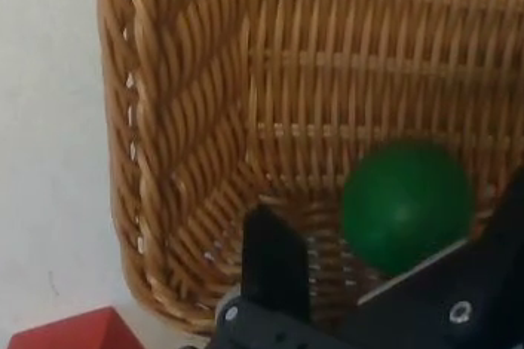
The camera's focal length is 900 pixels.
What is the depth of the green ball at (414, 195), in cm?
28.9
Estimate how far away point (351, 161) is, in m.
0.308
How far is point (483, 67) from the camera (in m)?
0.284
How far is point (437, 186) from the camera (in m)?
0.277
